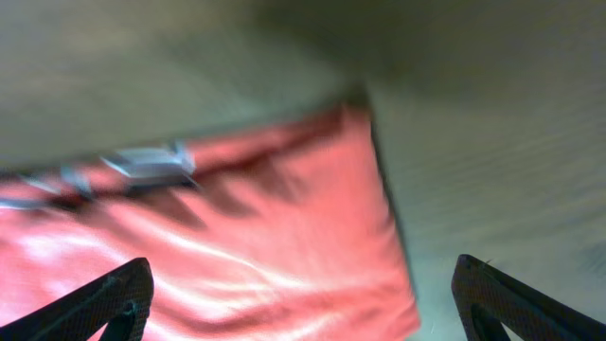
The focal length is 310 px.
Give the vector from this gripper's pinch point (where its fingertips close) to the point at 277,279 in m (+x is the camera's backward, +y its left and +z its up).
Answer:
(-0.105, 0.014, -0.037)

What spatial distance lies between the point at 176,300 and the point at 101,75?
0.15 metres

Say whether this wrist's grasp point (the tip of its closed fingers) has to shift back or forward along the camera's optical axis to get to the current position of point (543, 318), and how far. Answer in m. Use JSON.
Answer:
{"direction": "back", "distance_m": 0.033}

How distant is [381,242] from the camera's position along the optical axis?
189mm

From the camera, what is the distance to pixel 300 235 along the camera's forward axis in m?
0.19

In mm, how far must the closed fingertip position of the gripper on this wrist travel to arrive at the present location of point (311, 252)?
97

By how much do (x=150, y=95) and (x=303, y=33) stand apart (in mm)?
96

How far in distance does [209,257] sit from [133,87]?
11.2cm

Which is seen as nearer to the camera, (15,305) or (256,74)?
(256,74)

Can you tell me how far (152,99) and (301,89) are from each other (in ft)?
0.29

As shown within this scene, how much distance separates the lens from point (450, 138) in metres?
0.17

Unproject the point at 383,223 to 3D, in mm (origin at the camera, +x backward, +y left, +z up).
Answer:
(-186, -50, -33)

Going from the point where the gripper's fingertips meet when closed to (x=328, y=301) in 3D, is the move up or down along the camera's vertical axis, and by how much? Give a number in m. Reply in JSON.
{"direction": "down", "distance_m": 0.053}

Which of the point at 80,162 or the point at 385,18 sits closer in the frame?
the point at 385,18

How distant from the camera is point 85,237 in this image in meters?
0.20

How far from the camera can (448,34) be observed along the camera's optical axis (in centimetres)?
16.1

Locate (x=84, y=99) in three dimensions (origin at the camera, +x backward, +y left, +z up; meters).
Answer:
(-0.183, 0.129, 0.042)

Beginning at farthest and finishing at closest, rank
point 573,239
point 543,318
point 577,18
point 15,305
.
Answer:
point 15,305 → point 573,239 → point 577,18 → point 543,318

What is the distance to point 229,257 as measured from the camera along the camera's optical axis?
195mm

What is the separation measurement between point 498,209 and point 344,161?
97 millimetres

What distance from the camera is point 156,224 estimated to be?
0.19 metres

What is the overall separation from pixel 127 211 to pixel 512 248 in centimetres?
24.1

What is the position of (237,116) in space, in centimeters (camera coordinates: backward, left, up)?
(-17.9, 3.7, 3.1)

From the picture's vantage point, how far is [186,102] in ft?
0.59

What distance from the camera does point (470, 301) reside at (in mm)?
84

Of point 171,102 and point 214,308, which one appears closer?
point 171,102

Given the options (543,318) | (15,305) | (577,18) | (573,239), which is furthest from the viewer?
(15,305)
